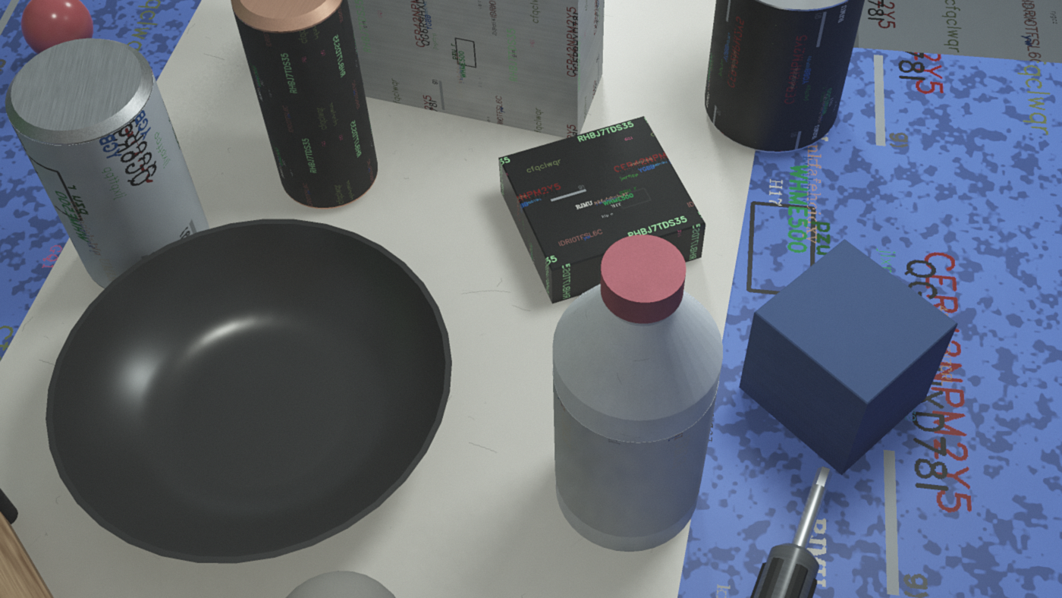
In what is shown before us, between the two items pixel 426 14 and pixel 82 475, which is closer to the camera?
pixel 82 475

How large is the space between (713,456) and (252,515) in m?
0.21

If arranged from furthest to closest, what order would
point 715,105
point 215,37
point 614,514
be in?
point 215,37 > point 715,105 > point 614,514

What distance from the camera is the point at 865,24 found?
173.4cm

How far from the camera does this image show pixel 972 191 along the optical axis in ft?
2.25

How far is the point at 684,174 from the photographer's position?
69.5 cm

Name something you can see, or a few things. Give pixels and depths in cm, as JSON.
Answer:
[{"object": "bottle", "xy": [633, 398], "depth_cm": 47.0}, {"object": "can", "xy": [105, 152], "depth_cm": 56.9}]

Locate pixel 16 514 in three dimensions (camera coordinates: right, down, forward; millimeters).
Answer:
(-235, 99, 584)

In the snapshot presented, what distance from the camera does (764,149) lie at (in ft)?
2.28

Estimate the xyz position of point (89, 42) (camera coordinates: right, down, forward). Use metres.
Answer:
(-0.204, -0.119, 0.590)

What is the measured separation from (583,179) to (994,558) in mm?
266

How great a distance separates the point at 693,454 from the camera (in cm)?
51.5

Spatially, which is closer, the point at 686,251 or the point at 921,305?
the point at 921,305

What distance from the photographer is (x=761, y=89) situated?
26.04 inches

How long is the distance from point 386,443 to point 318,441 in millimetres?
35

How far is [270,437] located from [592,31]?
271 millimetres

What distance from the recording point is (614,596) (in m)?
0.56

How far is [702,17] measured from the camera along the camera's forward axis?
76.7 cm
